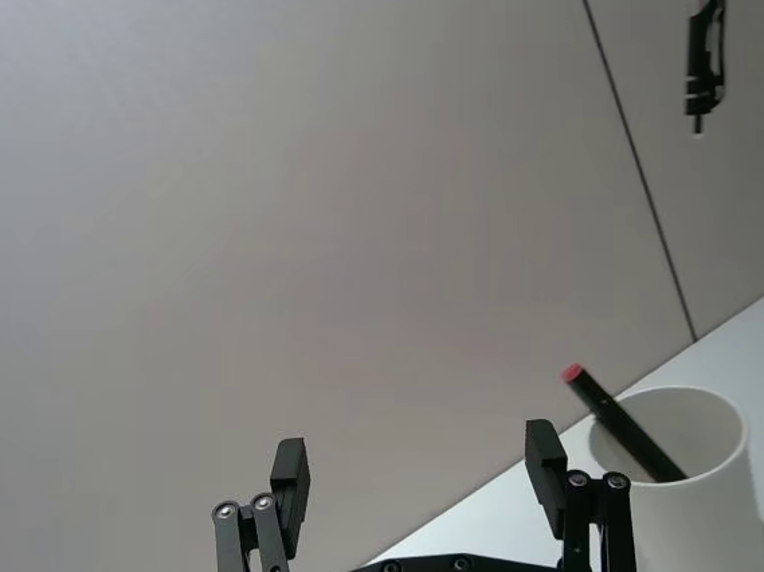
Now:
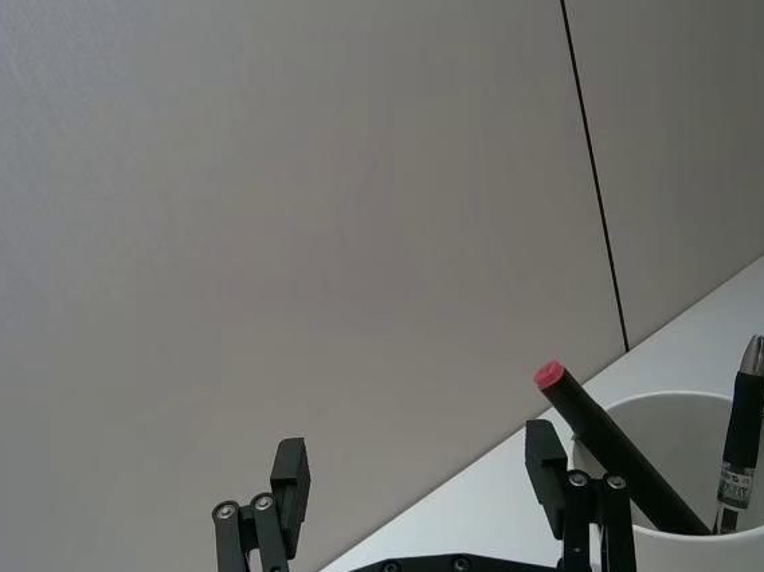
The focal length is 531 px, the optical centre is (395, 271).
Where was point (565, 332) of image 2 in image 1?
[629, 327]
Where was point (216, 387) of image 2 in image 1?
[349, 384]
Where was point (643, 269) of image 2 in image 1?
[705, 266]
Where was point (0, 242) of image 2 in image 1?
[213, 299]
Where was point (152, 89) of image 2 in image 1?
[292, 188]
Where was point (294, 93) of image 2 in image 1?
[386, 172]
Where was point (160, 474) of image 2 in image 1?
[317, 444]
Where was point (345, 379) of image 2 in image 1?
[441, 375]
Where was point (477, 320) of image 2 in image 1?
[545, 323]
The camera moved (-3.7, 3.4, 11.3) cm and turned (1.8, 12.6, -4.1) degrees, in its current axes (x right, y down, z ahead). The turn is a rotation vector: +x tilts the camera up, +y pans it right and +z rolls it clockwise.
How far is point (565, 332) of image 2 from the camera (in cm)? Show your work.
Same point in image 1: (629, 327)
Lens distortion: small
Without the rotation = (629, 327) rotated by (-1.8, -12.6, 4.1) degrees = (496, 351)
Parallax in x = 496 - 565 = -69 px
Pixels from centre = 496 - 395 = 101 px
Depth = (focal length * move right - pixels from centre * move ahead) / parallax = (531 * (-3.7) - 101 * 11.3) / (-69) = (-1964.7 - 1141.3) / (-69) = -3106 / (-69) = 45.0 cm
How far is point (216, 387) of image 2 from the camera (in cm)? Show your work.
Same point in image 1: (349, 384)
Lens distortion: small
Without the rotation = (349, 384) rotated by (-1.8, -12.6, 4.1) degrees = (217, 399)
Parallax in y = 399 - 387 = 12 px
Pixels from centre = 399 - 271 = 128 px
Depth = (focal length * move down - pixels from centre * move ahead) / parallax = (531 * 3.4 - 128 * 11.3) / 12 = (1805.4 - 1446.4) / 12 = 359 / 12 = 29.9 cm
